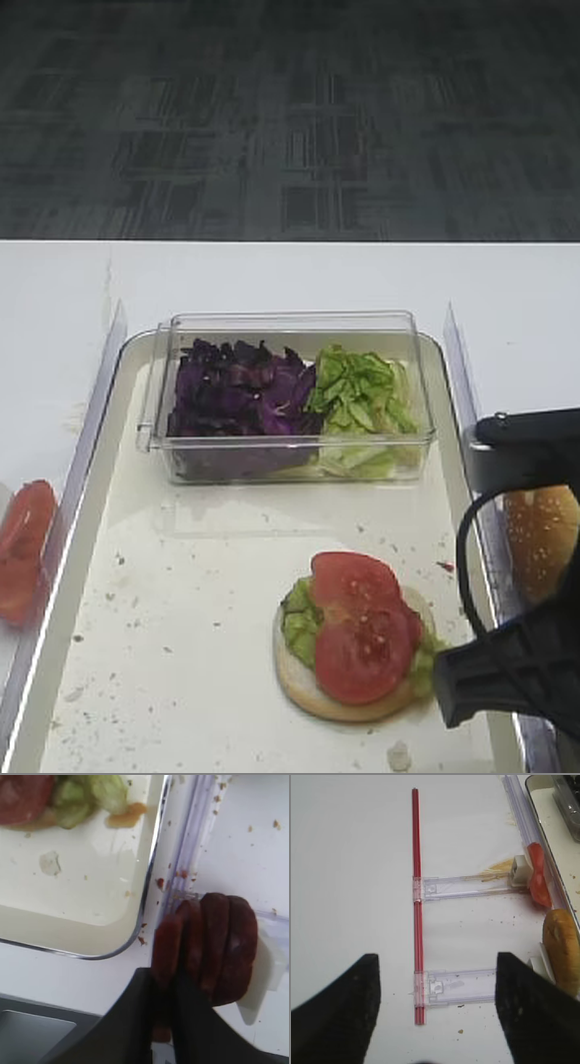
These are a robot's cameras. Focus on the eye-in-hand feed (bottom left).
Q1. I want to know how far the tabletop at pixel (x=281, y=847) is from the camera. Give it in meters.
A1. roughly 0.157 m

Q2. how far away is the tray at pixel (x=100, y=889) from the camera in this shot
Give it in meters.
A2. roughly 0.177 m

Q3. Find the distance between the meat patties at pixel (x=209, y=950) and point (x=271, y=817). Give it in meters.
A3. roughly 0.083 m

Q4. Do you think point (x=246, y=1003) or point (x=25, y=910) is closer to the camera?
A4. point (x=246, y=1003)

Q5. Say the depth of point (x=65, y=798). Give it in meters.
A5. roughly 0.140 m

